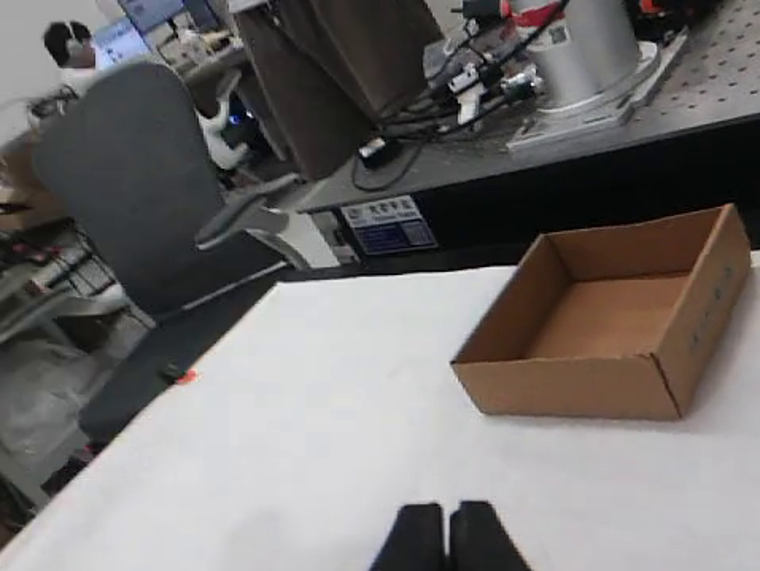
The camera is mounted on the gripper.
true width of the cardboard box seen at column 608, row 322 (cm): 17.8
